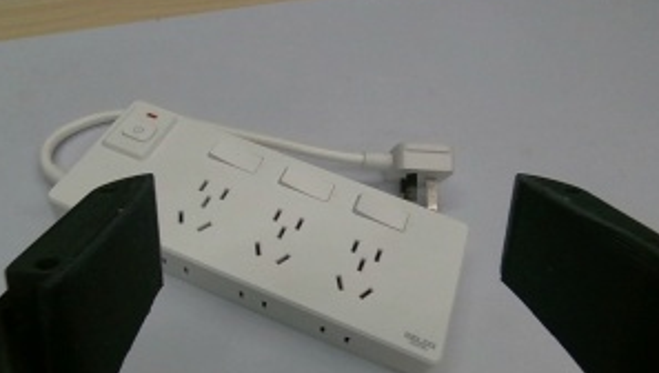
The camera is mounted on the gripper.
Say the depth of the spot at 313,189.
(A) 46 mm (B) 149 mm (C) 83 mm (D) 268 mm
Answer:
D
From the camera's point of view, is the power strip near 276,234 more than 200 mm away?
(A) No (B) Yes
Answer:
B
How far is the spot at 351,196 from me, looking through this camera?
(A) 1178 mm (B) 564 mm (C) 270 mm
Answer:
C
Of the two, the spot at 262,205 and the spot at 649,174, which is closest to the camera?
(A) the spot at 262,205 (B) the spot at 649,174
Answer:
A
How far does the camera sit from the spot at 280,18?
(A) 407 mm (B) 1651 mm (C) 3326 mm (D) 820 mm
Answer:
A
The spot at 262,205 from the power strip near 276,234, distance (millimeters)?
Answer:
19 mm
